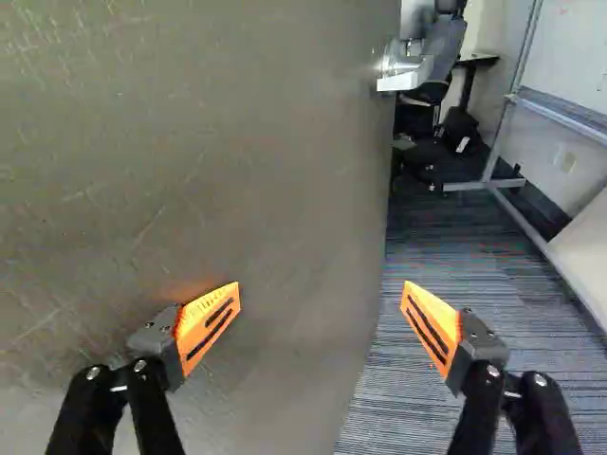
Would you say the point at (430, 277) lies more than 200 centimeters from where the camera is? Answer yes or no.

No

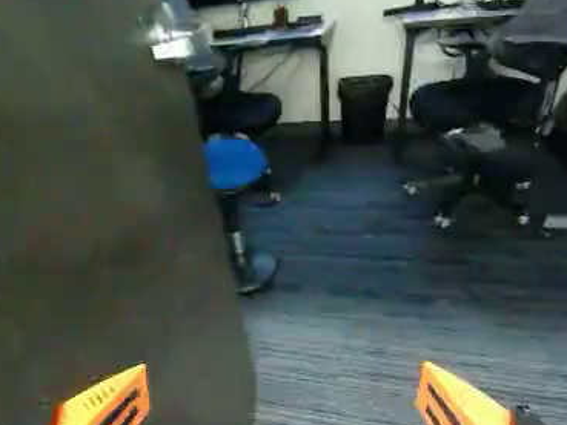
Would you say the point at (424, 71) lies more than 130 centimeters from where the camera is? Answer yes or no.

Yes

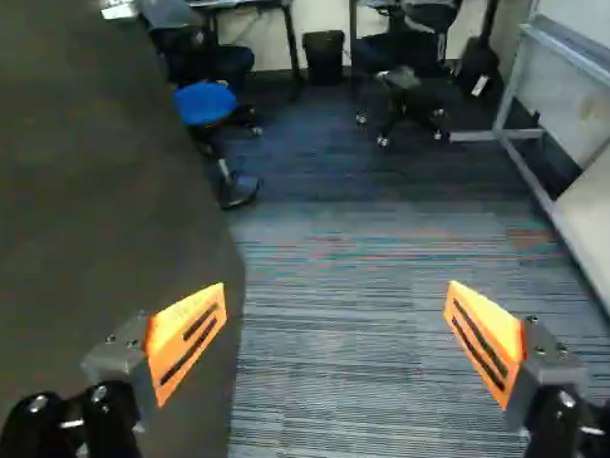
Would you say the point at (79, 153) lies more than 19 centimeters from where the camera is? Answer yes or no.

Yes

